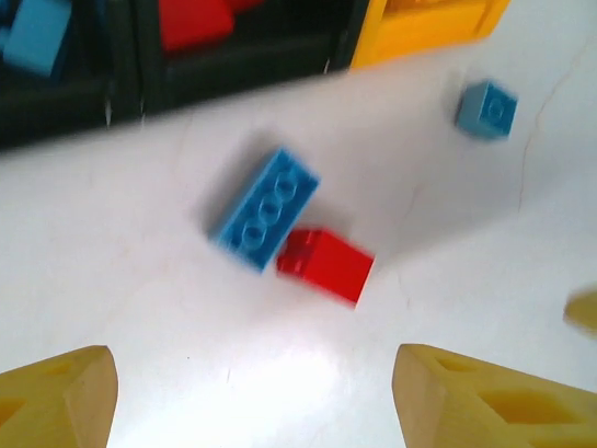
Q: For a person facing the camera, which one is on their right, the small blue brick at (488, 110) or the red brick at (325, 263)?
a. the red brick
b. the small blue brick
A: a
Q: From the camera's view, which side of the red brick at (325, 263) should you push, left or right, to slide it away from the small blue brick at (488, 110)?
a. left
b. right
A: b
Q: To move the yellow bin at (422, 32) toward the middle of the image, do I slide it left or right?
a. left
b. right
A: a
Q: If you swept your eyes up from the bottom edge of the picture, which of the small blue brick at (488, 110) or the red brick at (325, 263) would you come to first?
a. the red brick
b. the small blue brick
A: a
